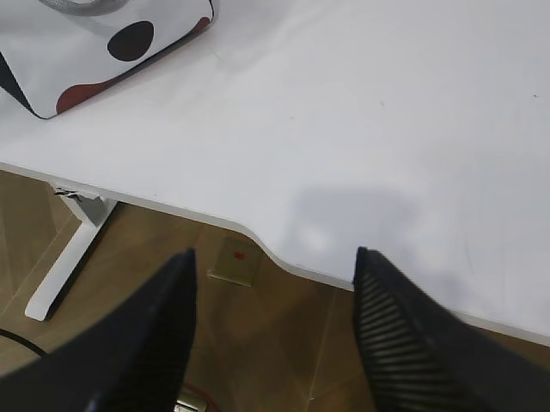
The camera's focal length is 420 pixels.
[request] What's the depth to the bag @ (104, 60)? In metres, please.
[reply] Roughly 0.439 metres.
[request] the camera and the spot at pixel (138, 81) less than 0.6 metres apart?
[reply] yes
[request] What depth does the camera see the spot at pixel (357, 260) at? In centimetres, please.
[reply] Estimated at 11.6 centimetres.
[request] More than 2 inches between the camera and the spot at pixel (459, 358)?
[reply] yes
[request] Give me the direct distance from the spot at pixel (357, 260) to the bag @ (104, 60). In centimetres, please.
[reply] They're about 41.0 centimetres apart.
